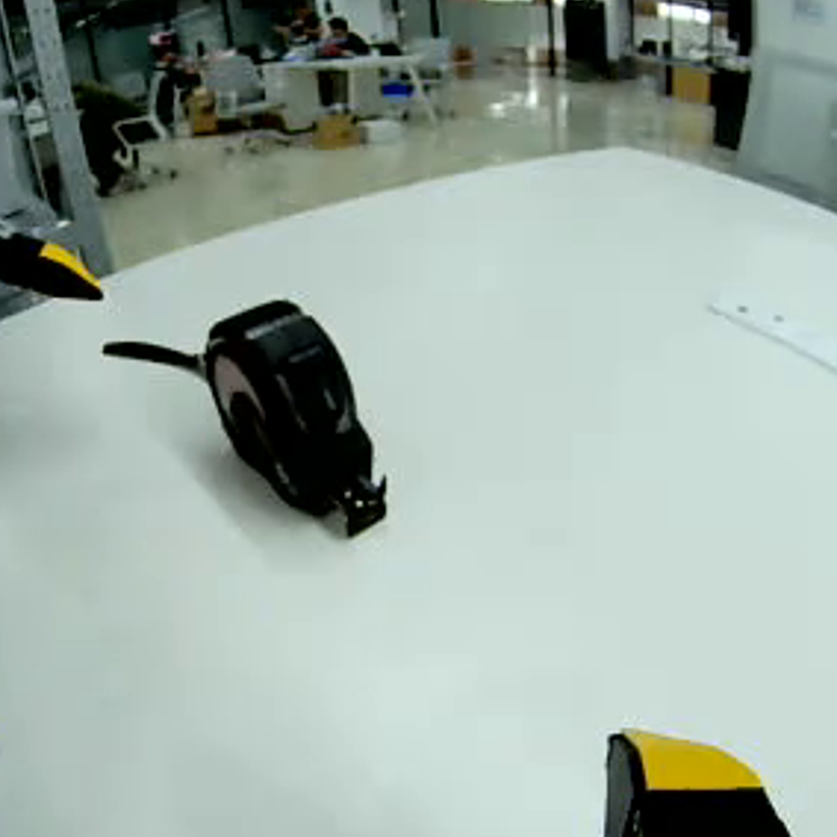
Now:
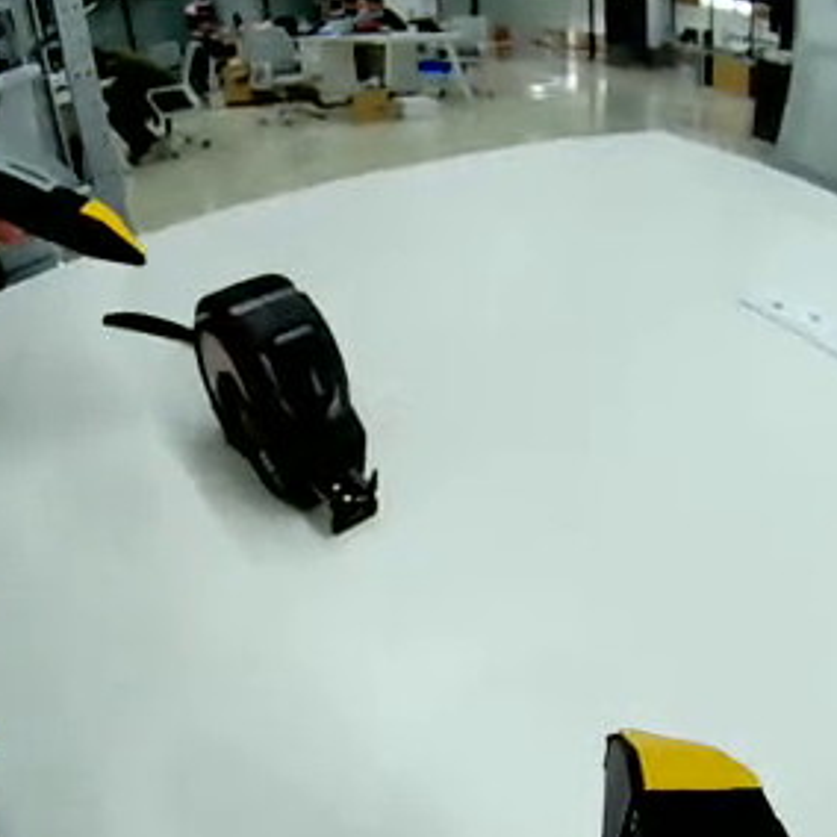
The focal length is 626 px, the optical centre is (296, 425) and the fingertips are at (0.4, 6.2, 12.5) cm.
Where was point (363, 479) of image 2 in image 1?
[373, 485]
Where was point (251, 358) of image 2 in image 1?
[268, 377]
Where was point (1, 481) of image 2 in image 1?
[13, 501]
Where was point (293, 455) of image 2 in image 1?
[306, 467]
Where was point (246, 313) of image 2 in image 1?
[260, 337]
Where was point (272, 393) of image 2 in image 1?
[288, 410]
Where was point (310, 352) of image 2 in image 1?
[321, 370]
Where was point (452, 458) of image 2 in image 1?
[447, 471]
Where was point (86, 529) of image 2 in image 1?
[108, 543]
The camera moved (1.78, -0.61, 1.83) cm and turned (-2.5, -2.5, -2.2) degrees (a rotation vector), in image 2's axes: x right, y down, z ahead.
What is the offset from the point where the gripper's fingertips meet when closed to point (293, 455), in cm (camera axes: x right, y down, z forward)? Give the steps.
Match in image 1: (306, 467)
Lens distortion: small
Corrected for the turn = (306, 467) rotated by (2.5, 2.5, 2.2) degrees = (332, 441)
Parallax in x = 332 - 293 = 39 px
Pixels from centre = 332 - 296 = 36 px
Depth = (focal length * move right - pixels from centre * move ahead) / parallax = (626 * 1.78 - 36 * 1.83) / 39 = (1114.28 - 65.88) / 39 = 1048.4 / 39 = 26.9 cm
Right of the camera = (x - centre x) * depth / focal length = (293 - 296) * 26.9 / 626 = -0.1 cm
Down from the camera = (y - centre y) * depth / focal length = (455 - 425) * 26.9 / 626 = 1.3 cm
From the fingertips = (right, down, depth) - fingertips = (-0.1, 1.3, 26.9) - (0.4, 6.2, 12.5) = (-0.5, -4.9, 14.4) cm
Between the fingers? no
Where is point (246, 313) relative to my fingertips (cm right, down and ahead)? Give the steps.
Match in image 1: (260, 337)
Lens distortion: small
Corrected for the turn = (260, 337) rotated by (2.5, 2.5, 2.2) degrees = (291, 308)
Parallax in x = 291 - 246 = 45 px
Pixels from centre = 291 - 296 = -5 px
Depth = (focal length * move right - pixels from centre * move ahead) / parallax = (626 * 1.78 - (-5) * 1.83) / 45 = (1114.28 - (-9.15)) / 45 = 1123.43 / 45 = 25.0 cm
Right of the camera = (x - centre x) * depth / focal length = (246 - 296) * 25.0 / 626 = -2.0 cm
Down from the camera = (y - centre y) * depth / focal length = (313 - 425) * 25.0 / 626 = -4.5 cm
From the fingertips = (right, down, depth) - fingertips = (-2.0, -4.5, 25.0) - (0.4, 6.2, 12.5) = (-2.4, -10.7, 12.5) cm
Between the fingers? no
